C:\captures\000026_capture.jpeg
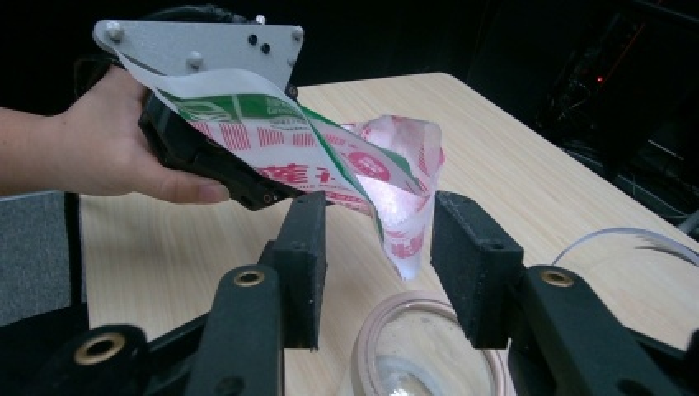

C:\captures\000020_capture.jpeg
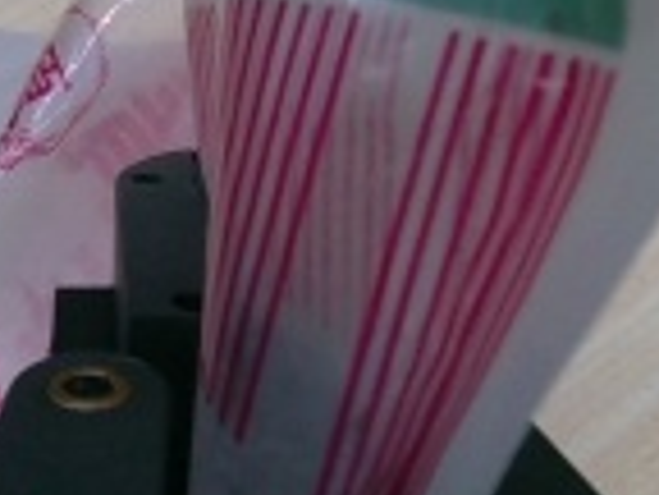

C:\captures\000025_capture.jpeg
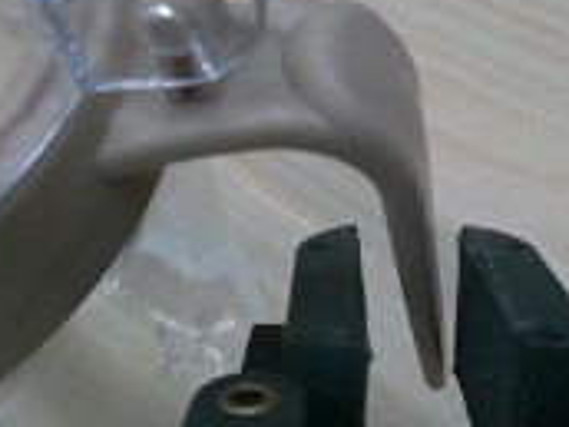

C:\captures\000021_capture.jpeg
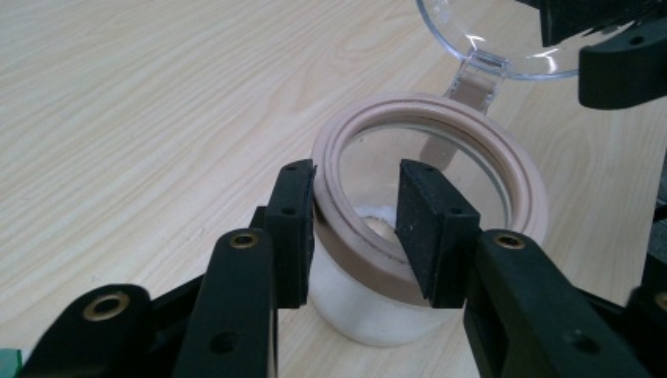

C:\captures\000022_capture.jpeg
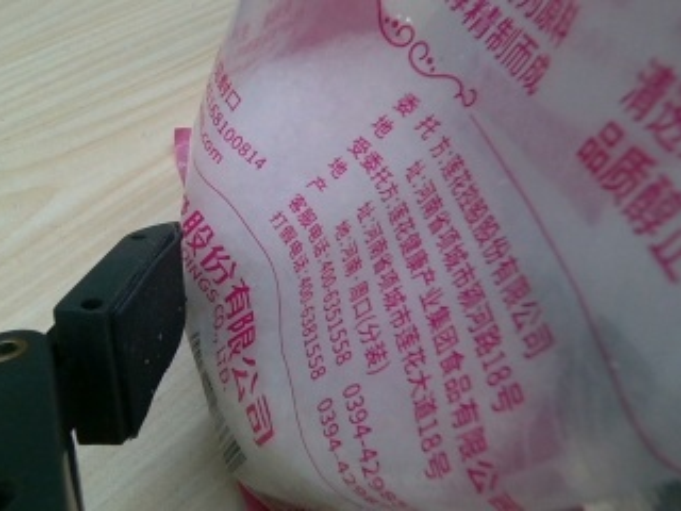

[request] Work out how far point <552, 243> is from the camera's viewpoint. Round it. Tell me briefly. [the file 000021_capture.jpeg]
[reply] 21 cm.
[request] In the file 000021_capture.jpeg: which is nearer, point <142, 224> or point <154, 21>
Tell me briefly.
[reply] Point <142, 224> is in front.
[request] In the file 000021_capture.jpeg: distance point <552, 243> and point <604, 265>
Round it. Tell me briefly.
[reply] The distance is about 3 cm.
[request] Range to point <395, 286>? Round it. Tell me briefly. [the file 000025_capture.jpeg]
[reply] Roughly 15 cm.
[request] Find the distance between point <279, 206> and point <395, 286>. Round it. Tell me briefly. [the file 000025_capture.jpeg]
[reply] I get 4 cm.
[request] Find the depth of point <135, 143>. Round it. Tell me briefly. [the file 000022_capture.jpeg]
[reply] The depth is 17 cm.
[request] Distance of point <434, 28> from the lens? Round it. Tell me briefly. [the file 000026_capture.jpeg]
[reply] Approximately 149 cm.
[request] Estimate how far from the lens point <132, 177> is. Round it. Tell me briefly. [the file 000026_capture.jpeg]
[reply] That's 20 cm.
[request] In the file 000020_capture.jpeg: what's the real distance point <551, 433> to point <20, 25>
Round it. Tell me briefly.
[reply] About 13 cm.
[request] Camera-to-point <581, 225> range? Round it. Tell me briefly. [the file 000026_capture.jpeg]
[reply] That's 41 cm.
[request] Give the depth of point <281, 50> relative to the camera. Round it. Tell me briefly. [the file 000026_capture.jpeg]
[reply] It's roughly 17 cm from the lens.
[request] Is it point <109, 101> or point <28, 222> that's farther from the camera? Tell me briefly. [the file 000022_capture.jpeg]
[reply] point <109, 101>
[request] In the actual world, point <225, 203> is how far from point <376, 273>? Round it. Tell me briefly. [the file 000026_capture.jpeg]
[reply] 16 cm or so.
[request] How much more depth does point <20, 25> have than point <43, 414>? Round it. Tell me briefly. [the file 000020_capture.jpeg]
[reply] I'd say 13 cm.
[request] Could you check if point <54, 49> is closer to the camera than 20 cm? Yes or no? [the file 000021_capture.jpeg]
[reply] no
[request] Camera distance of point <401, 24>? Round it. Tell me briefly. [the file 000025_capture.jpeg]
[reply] Close to 20 cm.
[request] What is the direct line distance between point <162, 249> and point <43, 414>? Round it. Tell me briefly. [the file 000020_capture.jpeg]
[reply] Around 3 cm, point to point.
